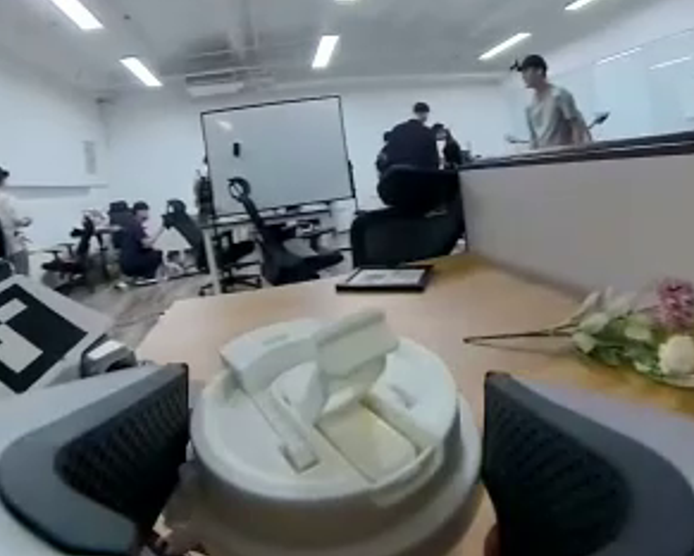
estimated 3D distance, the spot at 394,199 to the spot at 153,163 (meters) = 5.86
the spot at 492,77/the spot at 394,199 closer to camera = spot at 394,199
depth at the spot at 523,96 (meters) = 5.46
